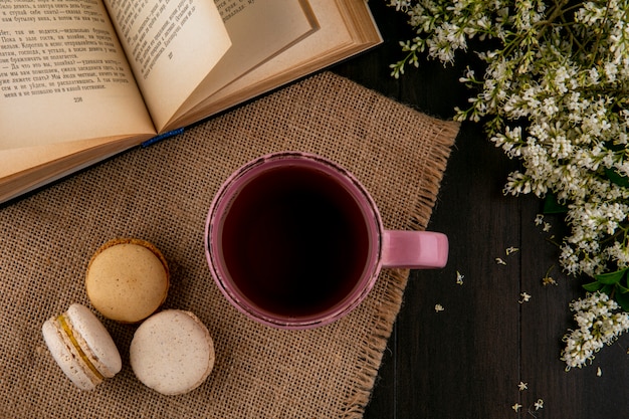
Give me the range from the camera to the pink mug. ~17.1 inches
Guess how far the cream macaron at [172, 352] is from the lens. ~18.5 inches
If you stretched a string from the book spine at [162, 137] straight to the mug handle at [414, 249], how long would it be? ~6.3 inches
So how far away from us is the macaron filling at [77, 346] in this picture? ~18.1 inches
